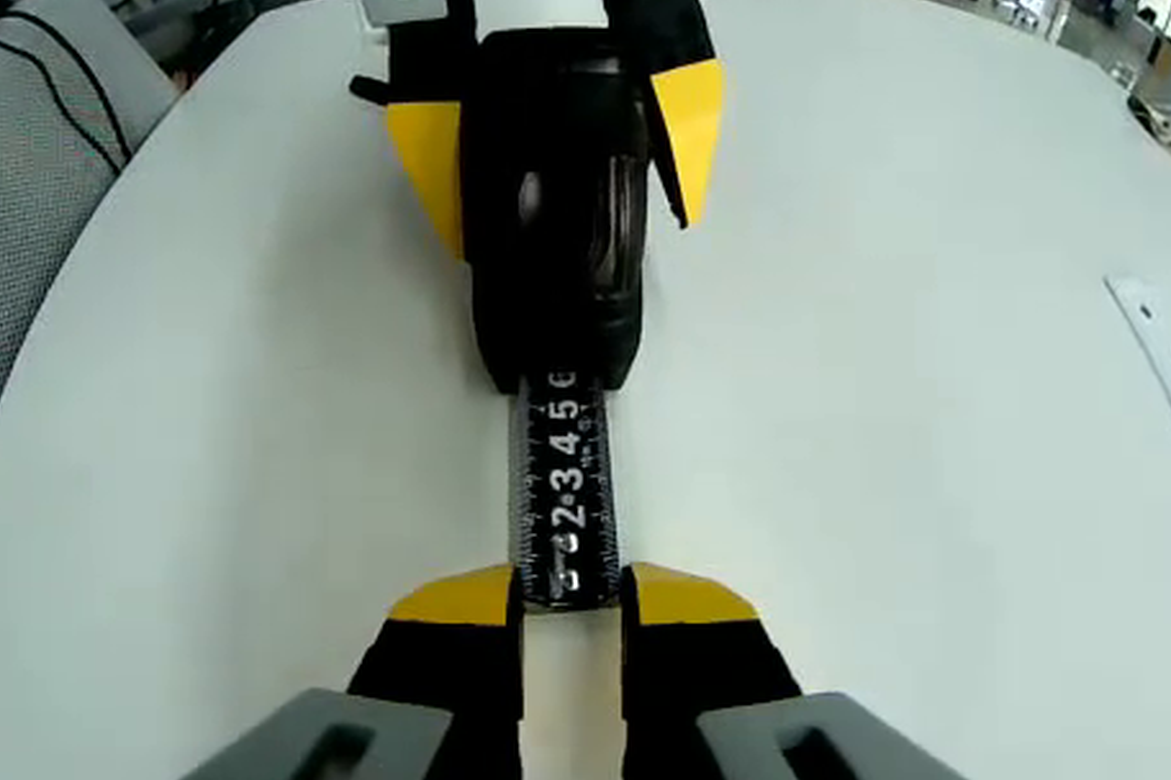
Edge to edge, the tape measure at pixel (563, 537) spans 23 millimeters.
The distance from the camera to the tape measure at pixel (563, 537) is 117 millimeters.
